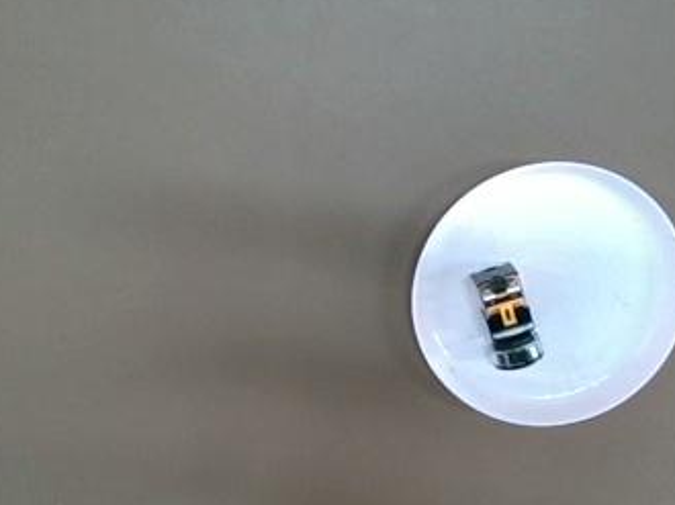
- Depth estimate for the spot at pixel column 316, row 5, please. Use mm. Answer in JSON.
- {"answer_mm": 526}
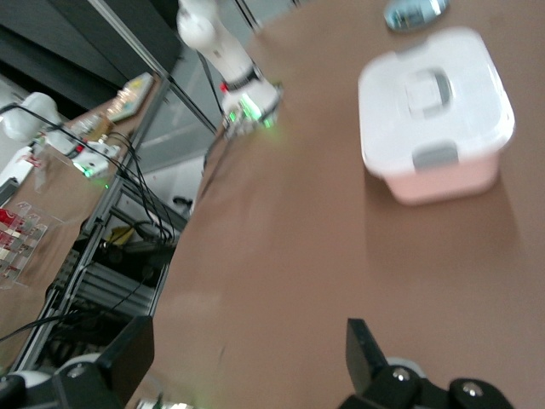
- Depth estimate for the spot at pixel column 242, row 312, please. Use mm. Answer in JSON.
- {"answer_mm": 751}
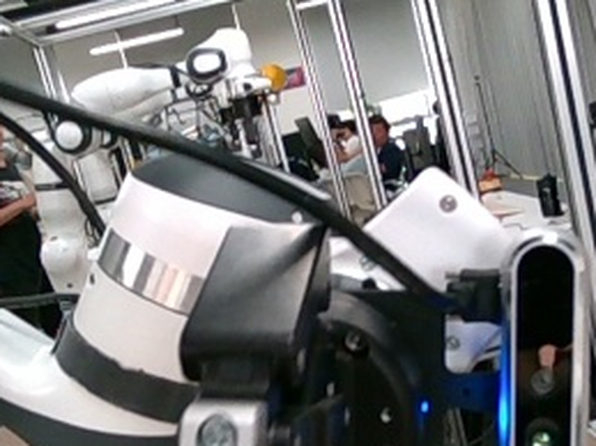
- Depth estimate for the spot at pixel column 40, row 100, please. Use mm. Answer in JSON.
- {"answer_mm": 282}
